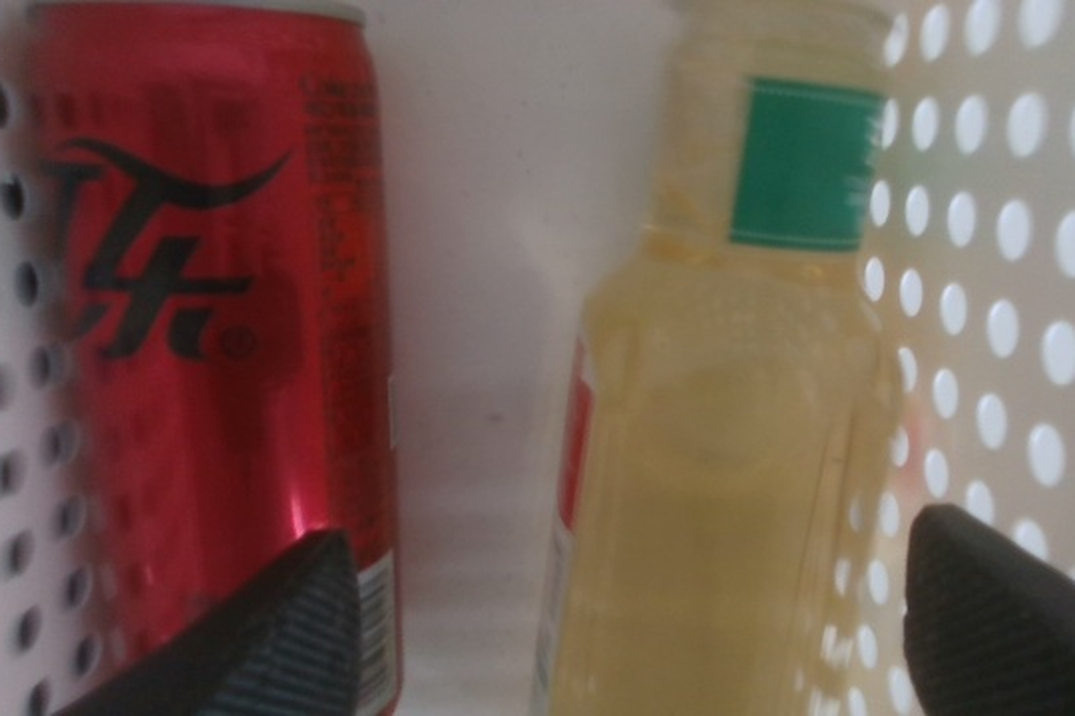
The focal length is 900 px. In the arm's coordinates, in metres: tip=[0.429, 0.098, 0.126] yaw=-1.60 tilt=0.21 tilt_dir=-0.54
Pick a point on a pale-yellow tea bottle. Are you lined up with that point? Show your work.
Pale-yellow tea bottle: at (717, 458)
Where the gripper would land: (612, 502)
Gap right in the picture ≈ 0.018 m
Gap up in the picture ≈ 0.008 m
Picture right, in the arm's axes = (cos(yaw), sin(yaw)) = (cos(-1.60), sin(-1.60)) = (-0.029, -1.000)
Picture up, in the arm's axes = (-sin(yaw), cos(yaw)) = (1.000, -0.029)
Move = gap right × picture right + gap up × picture up = 0.018 × (-0.029, -1.000) + 0.008 × (1.000, -0.029) = (0.007, -0.018) m
Goal = tip + move = (0.429, 0.098) + (0.007, -0.018) = (0.436, 0.080) m
Length of the move = √(0.007² + (-0.018)²) = 0.019 m
Lined up (within 0.02 m)? 0.019 < 0.02, so yes
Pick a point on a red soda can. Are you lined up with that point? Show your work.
Red soda can: at (212, 319)
Where the gripper would land: (612, 502)
Gap right in the picture ≈ -0.063 m
Gap up in the picture ≈ 0.034 m
Picture right, in the arm's axes = (cos(yaw), sin(yaw)) = (cos(-1.60), sin(-1.60)) = (-0.029, -1.000)
Picture up, in the arm's axes = (-sin(yaw), cos(yaw)) = (1.000, -0.029)
Move = gap right × picture right + gap up × picture up = -0.063 × (-0.029, -1.000) + 0.034 × (1.000, -0.029) = (0.036, 0.062) m
Goal = tip + move = (0.429, 0.098) + (0.036, 0.062) = (0.465, 0.160) m
Length of the move = √(0.036² + 0.062²) = 0.072 m
Lined up (within 0.02 m)? 0.072 ≥ 0.02, so no
